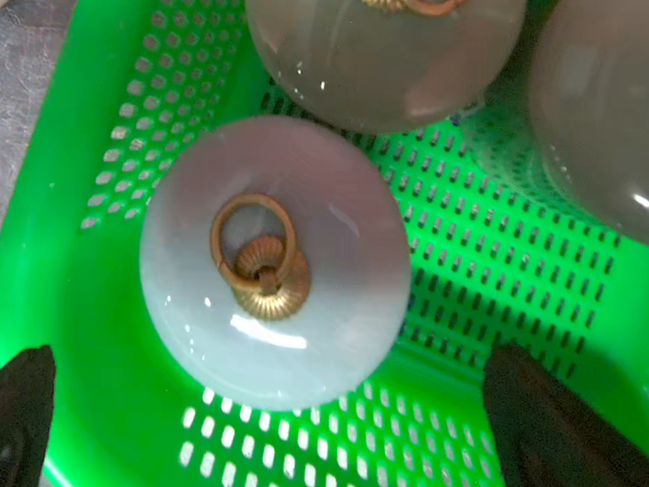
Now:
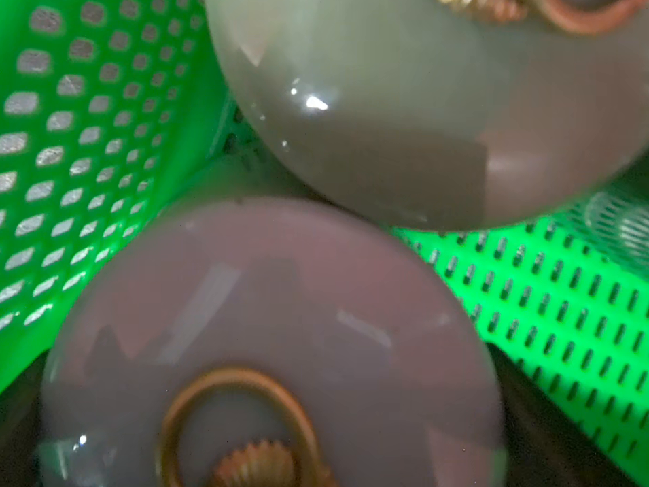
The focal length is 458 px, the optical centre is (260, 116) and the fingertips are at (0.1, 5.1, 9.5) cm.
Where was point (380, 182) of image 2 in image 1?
[341, 107]
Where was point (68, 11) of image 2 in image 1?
[169, 15]
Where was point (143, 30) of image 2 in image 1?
[205, 34]
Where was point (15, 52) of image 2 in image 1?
[142, 35]
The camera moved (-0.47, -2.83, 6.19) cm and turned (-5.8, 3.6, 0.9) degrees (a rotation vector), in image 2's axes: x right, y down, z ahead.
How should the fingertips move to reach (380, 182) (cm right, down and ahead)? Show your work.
In image 1: (341, 107)
Lens distortion: small
With the camera's turn undone = (341, 107) rotated by (5.8, -3.6, -0.9) degrees = (312, 60)
Disparity in y = 60 − 182 = -122 px
Pixels from centre = 60 − 116 = -56 px
Depth = (focal length × move down − pixels from centre × move ahead) / disparity = (458 × (-2.83) − (-56) × 6.19) / (-122) = (-1296.14 − (-346.64)) / (-122) = -949.5 / (-122) = 7.8 cm
Right of the camera = (x − centre x) × depth / focal length = (380 − 260) × 7.8 / 458 = 2.0 cm
Down from the camera = (y − centre y) × depth / focal length = (182 − 116) × 7.8 / 458 = 1.1 cm
Offset = (right, down, depth) − fingertips = (2.0, 1.1, 7.8) − (0.1, 5.1, 9.5) = (1.9, -4.0, -1.7) cm
Between the fingers? no
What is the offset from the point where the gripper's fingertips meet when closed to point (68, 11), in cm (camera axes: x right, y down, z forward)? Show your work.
In image 1: (169, 15)
Lens distortion: small
With the camera's turn undone = (169, 15) rotated by (5.8, -3.6, -0.9) degrees = (134, -35)
Disparity in x = 134 − 68 = 66 px
Pixels from centre = 134 − 260 = -126 px
Depth = (focal length × move right − pixels from centre × move ahead) / disparity = (458 × (-0.47) − (-126) × 6.19) / 66 = (-215.26 − (-779.94)) / 66 = 564.68 / 66 = 8.6 cm
Right of the camera ≈ -3.6 cm
Down from the camera ≈ -1.8 cm
Offset = (right, down, depth) − fingertips = (-3.6, -1.8, 8.6) − (0.1, 5.1, 9.5) = (-3.7, -6.9, -0.9) cm
Between the fingers? no
